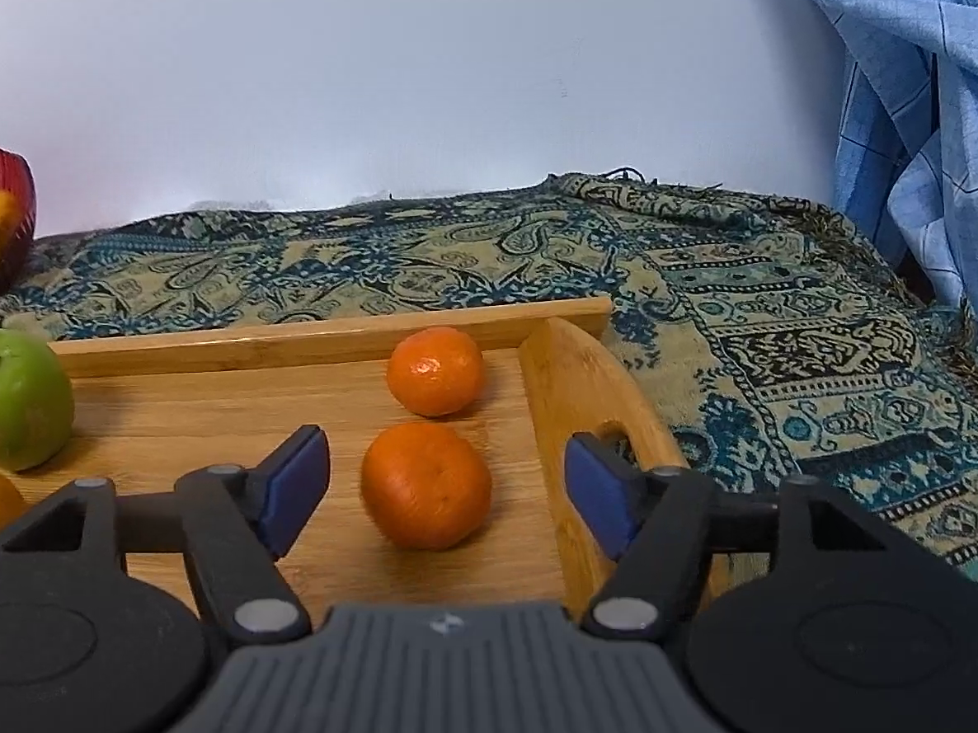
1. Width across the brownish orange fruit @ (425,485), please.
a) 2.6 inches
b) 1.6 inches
b) 1.6 inches
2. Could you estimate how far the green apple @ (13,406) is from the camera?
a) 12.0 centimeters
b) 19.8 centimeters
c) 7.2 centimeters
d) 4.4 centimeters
b) 19.8 centimeters
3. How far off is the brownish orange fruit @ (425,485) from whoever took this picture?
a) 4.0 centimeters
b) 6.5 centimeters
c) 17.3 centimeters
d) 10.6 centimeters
c) 17.3 centimeters
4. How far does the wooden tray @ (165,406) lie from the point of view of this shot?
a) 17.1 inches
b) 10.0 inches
b) 10.0 inches
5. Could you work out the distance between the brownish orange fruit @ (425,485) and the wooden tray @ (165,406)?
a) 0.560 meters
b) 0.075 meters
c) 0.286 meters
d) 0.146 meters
d) 0.146 meters
